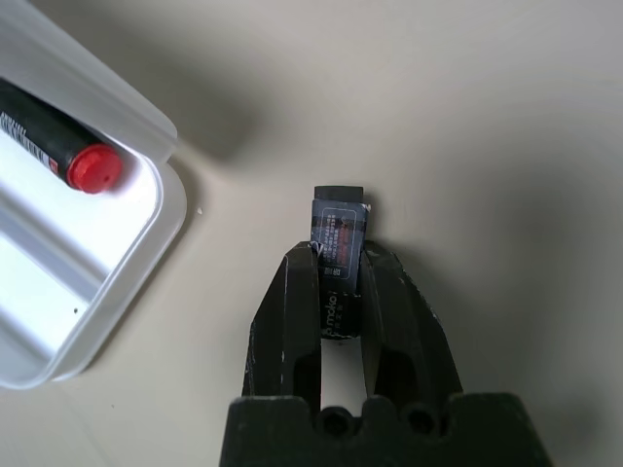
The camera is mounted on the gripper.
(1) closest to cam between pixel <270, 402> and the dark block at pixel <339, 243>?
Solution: pixel <270, 402>
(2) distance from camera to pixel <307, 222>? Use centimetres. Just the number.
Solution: 12.3
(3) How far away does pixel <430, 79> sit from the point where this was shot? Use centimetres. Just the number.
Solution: 11.9
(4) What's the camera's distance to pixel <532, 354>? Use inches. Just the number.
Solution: 4.4
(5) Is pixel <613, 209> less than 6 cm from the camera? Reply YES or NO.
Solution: NO
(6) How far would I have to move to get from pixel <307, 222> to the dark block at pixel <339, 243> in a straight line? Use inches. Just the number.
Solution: 0.6
